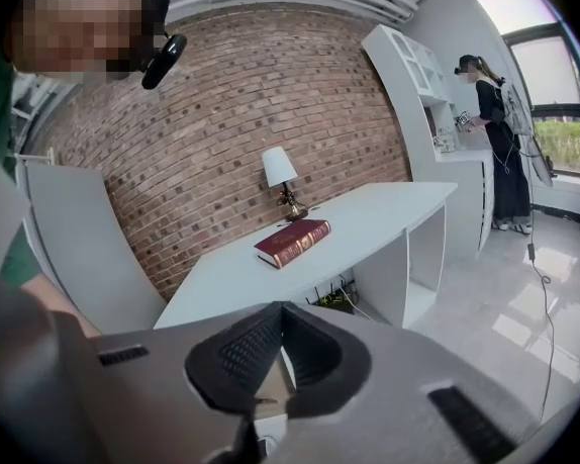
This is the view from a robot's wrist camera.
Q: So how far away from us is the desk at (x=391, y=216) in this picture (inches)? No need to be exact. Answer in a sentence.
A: The camera sees the desk at (x=391, y=216) at a depth of 17 inches.
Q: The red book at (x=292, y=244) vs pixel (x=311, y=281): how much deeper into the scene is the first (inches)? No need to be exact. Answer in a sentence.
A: The red book at (x=292, y=244) is farther from the camera than pixel (x=311, y=281) by 4 inches.
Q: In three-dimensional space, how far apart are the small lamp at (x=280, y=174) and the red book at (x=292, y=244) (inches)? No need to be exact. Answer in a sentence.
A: Taking depth into account, the small lamp at (x=280, y=174) and the red book at (x=292, y=244) are 16 inches apart.
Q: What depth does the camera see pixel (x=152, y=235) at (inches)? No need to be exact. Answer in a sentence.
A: The camera sees pixel (x=152, y=235) at a depth of 28 inches.
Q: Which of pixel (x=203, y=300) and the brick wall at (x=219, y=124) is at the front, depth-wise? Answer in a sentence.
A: Pixel (x=203, y=300) and the brick wall at (x=219, y=124) differ in depth, and the closer of them is pixel (x=203, y=300).
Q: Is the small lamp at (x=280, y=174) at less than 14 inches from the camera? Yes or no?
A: no
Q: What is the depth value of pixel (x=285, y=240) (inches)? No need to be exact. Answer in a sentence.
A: Pixel (x=285, y=240) has a depth from the camera of 18 inches.
